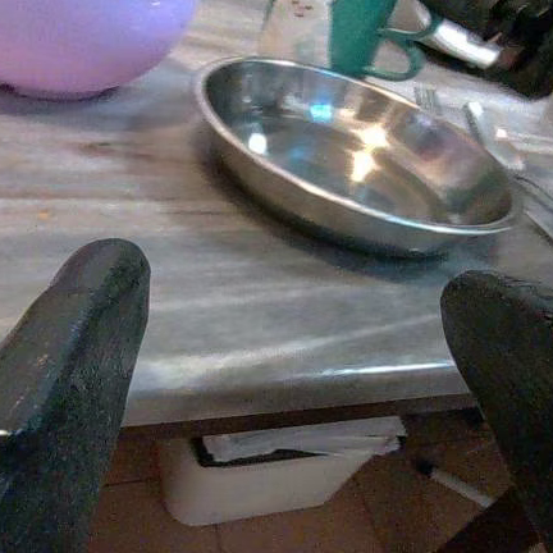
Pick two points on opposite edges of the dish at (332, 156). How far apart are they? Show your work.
Actual size ≈ 13.7 cm
Edge pixels: (203, 113), (512, 216)
Size in pixels = √((512 − 203)² + (216 − 113)²) = 326 px
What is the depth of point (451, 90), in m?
0.44
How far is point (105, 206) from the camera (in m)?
0.18
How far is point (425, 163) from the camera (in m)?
0.27
